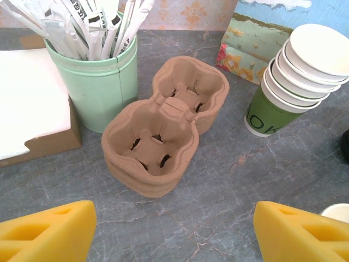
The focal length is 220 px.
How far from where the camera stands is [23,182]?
1.010 ft

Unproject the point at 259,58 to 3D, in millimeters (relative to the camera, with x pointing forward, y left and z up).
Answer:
(408, -168, 139)

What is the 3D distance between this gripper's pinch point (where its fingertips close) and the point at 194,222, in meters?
0.236

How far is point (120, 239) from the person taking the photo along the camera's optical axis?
28.6 centimetres

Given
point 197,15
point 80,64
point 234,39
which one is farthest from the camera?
point 197,15

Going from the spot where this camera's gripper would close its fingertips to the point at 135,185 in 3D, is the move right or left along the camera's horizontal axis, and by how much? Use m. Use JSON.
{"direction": "left", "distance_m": 0.042}

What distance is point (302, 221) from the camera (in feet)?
0.233

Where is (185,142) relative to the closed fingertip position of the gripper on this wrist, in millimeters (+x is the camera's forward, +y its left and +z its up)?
(183, -16, 21)

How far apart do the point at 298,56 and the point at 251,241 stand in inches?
9.90

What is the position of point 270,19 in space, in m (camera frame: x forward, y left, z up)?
(0.343, -0.160, 0.181)

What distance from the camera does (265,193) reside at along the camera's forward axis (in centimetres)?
34.0

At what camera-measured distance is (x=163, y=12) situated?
1.594 feet

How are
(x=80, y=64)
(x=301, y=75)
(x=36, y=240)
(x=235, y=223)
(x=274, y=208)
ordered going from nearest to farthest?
(x=36, y=240) < (x=274, y=208) < (x=80, y=64) < (x=301, y=75) < (x=235, y=223)

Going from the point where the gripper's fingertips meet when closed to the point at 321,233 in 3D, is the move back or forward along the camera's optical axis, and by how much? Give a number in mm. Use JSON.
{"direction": "back", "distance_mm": 23}

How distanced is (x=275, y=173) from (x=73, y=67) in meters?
0.339

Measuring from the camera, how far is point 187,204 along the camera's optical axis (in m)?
0.318

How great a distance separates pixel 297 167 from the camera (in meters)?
0.368

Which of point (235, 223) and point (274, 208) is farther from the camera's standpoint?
point (235, 223)

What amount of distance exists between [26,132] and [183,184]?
240 millimetres

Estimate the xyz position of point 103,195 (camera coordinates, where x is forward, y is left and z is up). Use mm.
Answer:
(312, 101, -94)

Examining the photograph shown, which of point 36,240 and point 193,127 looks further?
point 193,127

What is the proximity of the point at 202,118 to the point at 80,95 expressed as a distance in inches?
6.56

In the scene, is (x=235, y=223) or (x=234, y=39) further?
(x=234, y=39)

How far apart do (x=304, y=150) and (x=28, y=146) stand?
1.473 ft

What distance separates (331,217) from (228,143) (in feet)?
0.615

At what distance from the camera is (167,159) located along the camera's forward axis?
0.285m

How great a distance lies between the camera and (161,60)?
0.460 m
